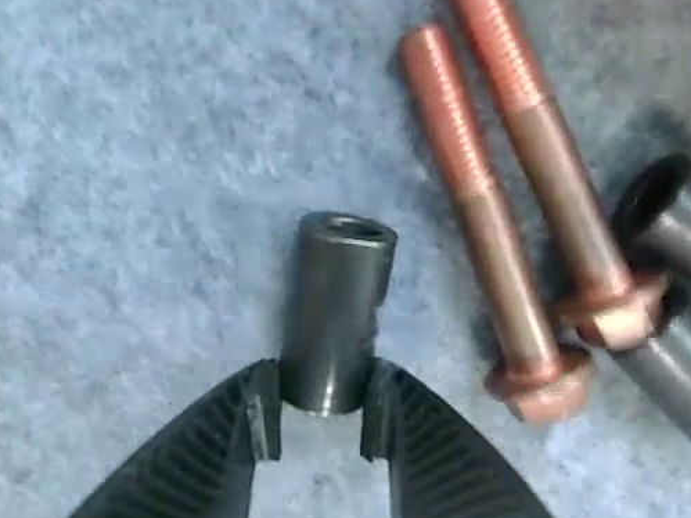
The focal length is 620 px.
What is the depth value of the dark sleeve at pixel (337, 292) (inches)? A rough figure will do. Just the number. 4
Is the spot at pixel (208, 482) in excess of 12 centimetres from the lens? No
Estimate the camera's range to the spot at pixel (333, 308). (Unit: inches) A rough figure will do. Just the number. 4
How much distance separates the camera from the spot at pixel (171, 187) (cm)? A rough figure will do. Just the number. 12
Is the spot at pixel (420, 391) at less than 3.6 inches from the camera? No
